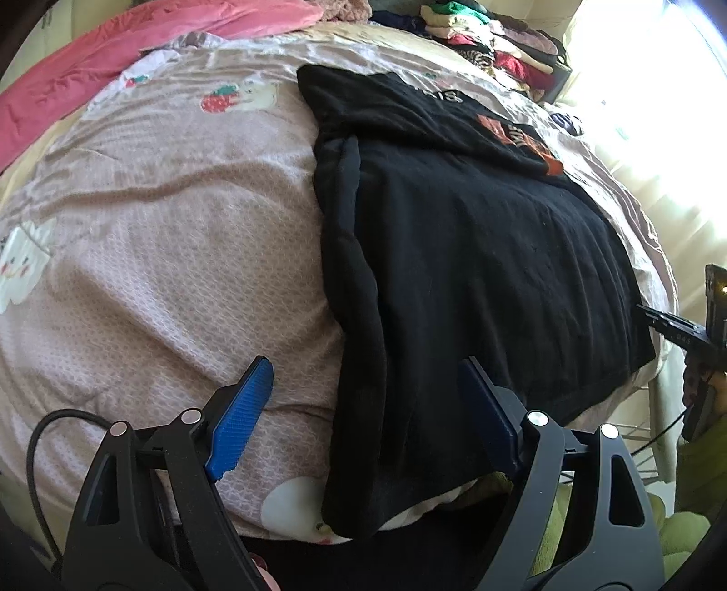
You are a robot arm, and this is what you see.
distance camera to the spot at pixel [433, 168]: 20.8 cm
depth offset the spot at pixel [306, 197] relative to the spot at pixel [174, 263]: 4.2 cm
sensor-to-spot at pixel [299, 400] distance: 11.2 cm
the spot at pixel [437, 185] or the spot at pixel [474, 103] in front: The spot at pixel [437, 185]
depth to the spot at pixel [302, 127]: 22.4 cm
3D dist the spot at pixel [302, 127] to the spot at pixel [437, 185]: 13.9 cm
